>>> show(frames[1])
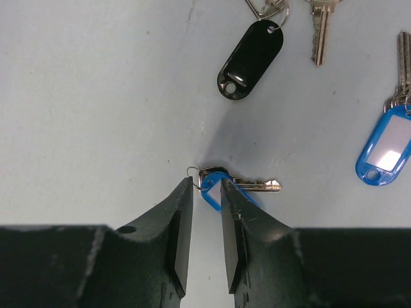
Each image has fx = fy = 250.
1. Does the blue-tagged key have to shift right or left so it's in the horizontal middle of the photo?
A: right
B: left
B: left
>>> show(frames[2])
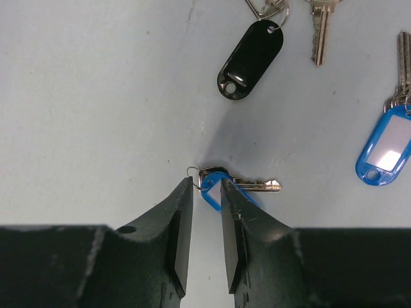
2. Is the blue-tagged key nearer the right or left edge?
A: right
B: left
A: right
